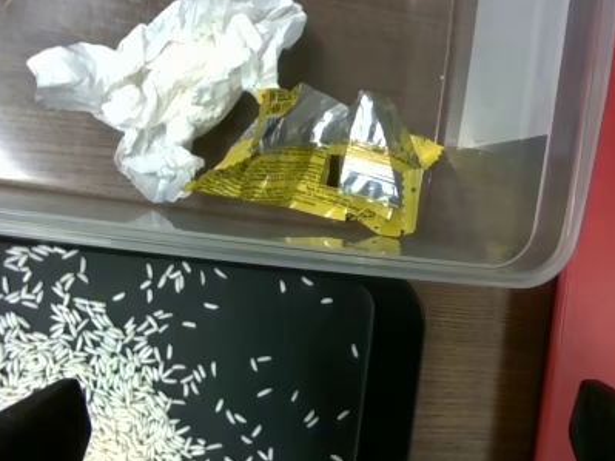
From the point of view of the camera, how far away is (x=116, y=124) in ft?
0.660

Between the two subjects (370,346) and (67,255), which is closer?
(67,255)

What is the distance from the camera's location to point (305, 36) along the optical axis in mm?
232

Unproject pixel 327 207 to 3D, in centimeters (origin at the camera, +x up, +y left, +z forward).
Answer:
(1.0, -0.9, 22.3)

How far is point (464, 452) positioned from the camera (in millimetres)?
251

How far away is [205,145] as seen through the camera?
220mm

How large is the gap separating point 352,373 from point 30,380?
0.141 metres

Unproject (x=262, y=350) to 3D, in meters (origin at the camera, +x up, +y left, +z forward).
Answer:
(-0.055, 0.020, 0.232)

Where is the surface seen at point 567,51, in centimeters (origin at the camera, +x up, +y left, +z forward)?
(5.9, -8.6, 16.0)

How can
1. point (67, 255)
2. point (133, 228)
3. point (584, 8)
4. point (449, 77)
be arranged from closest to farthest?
point (133, 228) → point (584, 8) → point (67, 255) → point (449, 77)

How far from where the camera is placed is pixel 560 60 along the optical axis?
6.40 inches

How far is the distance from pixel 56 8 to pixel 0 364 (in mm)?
153

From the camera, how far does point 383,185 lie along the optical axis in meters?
0.183

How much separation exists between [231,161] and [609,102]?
0.683 feet

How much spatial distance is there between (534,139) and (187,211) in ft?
0.467

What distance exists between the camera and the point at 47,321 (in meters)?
0.218

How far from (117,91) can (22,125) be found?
0.053 meters

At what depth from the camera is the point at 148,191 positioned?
0.198 meters

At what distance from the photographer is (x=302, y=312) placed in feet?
0.769

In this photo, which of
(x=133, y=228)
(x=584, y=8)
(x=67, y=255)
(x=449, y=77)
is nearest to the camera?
(x=133, y=228)

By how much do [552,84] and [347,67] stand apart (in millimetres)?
99

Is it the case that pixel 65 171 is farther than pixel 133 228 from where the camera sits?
Yes

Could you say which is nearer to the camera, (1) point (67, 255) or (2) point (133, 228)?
(2) point (133, 228)
